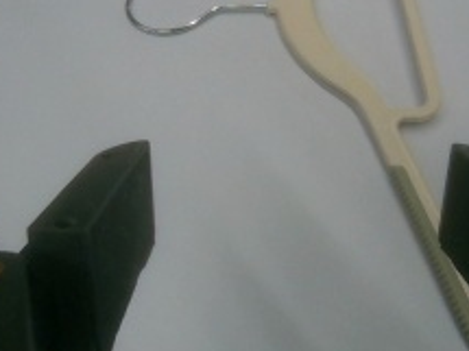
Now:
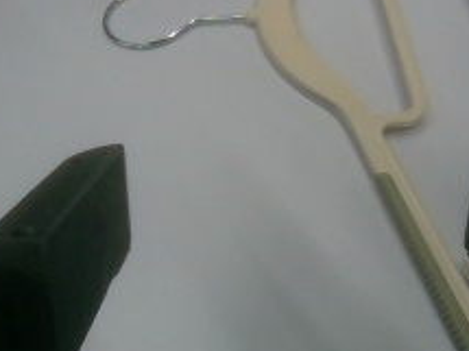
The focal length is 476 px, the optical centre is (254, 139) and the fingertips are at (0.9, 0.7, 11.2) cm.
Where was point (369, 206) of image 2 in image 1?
[383, 198]
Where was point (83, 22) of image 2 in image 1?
[105, 6]
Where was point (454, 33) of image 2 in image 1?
out of view
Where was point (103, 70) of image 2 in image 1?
[126, 55]
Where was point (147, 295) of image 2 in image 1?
[168, 283]
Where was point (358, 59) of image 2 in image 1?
[376, 53]
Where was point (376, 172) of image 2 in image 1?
[391, 165]
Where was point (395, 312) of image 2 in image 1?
[406, 301]
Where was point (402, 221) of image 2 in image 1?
[414, 213]
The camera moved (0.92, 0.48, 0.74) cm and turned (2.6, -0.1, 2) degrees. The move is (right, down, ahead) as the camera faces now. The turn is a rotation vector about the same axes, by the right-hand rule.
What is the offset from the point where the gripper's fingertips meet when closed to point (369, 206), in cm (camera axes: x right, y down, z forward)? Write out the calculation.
In image 1: (383, 198)
Lens distortion: small
Corrected for the turn = (383, 198) rotated by (-2.6, 0.1, -2) degrees = (387, 216)
Parallax in x = 387 - 369 = 18 px
Pixels from centre = 387 - 254 = 133 px
Depth = (focal length · move right - pixels from centre · move ahead) / parallax = (476 · 0.92 - 133 · 0.74) / 18 = (437.92 - 98.42) / 18 = 339.5 / 18 = 18.9 cm
Right of the camera = (x - centre x) · depth / focal length = (369 - 254) · 18.9 / 476 = 4.6 cm
Down from the camera = (y - centre y) · depth / focal length = (206 - 139) · 18.9 / 476 = 2.7 cm
From the fingertips = (right, down, depth) - fingertips = (4.6, 2.7, 18.9) - (0.9, 0.7, 11.2) = (3.7, 2.0, 7.7) cm
Would closing now pinch that exact spot? no
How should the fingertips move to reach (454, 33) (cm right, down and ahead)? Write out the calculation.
In image 1: out of view, so can't triangulate
Estimated depth ≈ 23.9 cm
Right of the camera = (x - centre x) · depth / focal length = (454 - 254) · 23.9 / 476 = 10.0 cm
Down from the camera = (y - centre y) · depth / focal length = (33 - 139) · 23.9 / 476 = -5.3 cm
From the fingertips = (right, down, depth) - fingertips = (10.0, -5.3, 23.9) - (0.9, 0.7, 11.2) = (9.1, -6.0, 12.7) cm
Would closing now pinch that exact spot? no
